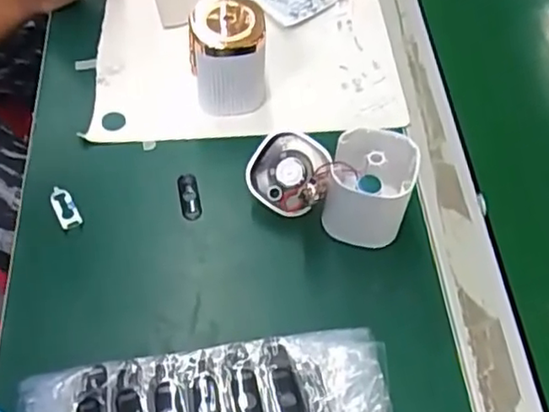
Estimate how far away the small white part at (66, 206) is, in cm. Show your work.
Opposite edges: (55, 187), (74, 228)
Real size ≈ 3.4 cm
Size in pixels = √((74 - 55)² + (228 - 187)²) = 45 px
Focal length ≈ 650 px
Depth = focal length × real size / size in pixels = 650 × 3.4 / 45 = 49.1 cm
